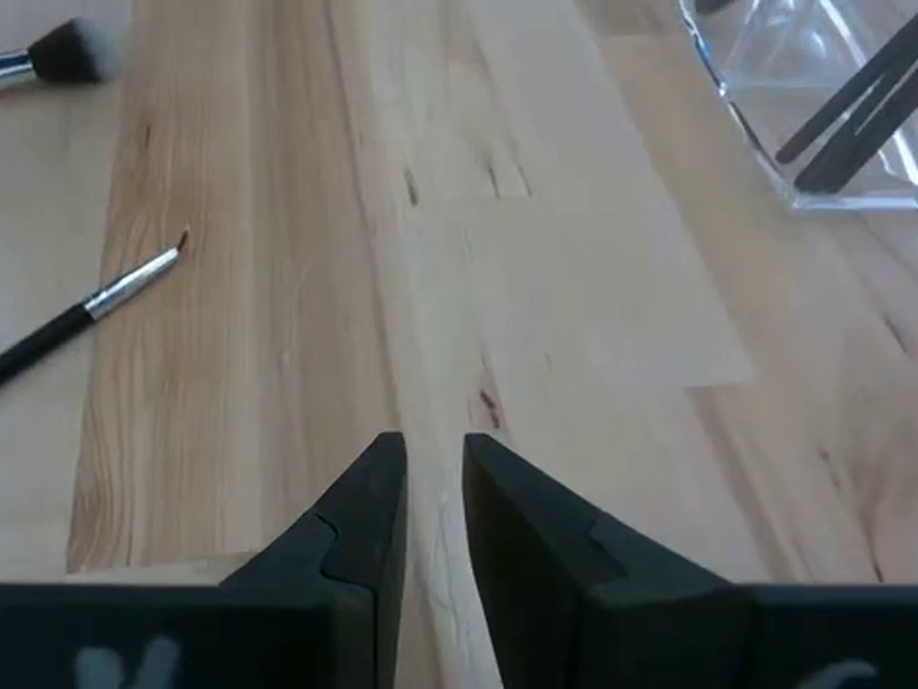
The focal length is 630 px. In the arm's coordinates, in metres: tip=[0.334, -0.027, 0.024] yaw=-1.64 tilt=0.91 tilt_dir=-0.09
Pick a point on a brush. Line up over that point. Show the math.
Brush: pixel (70, 56)
Going straight down, the gripper lands at: (412, 522)
Error right in the image ≈ -0.114 m
Error up in the image ≈ 0.153 m
Image right, in the arm's axes = (cos(yaw), sin(yaw)) = (cos(-1.64), sin(-1.64)) = (-0.069, -0.998)
Image up, in the arm's axes = (-sin(yaw), cos(yaw)) = (0.998, -0.069)
Move = error right × image right + error up × image up = -0.114 × (-0.069, -0.998) + 0.153 × (0.998, -0.069) = (0.161, 0.103) m
Goal = tip + move = (0.334, -0.027) + (0.161, 0.103) = (0.495, 0.076) m
Distance to move = √(0.161² + 0.103²) = 0.191 m
Lined up before the move (within 0.02 m)? 0.191 ≥ 0.02, so no
